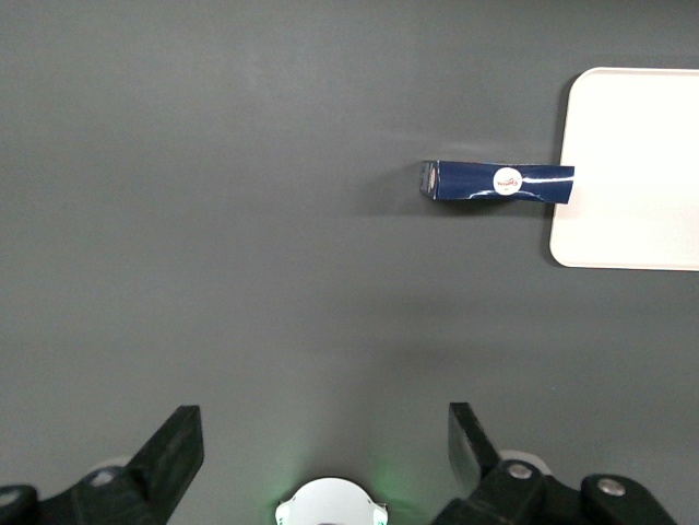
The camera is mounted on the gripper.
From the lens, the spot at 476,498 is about 8.9 cm away.
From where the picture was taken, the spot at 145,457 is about 11.6 cm away.
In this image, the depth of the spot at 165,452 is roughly 12.2 cm.
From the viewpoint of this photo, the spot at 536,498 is 9.4 cm away.
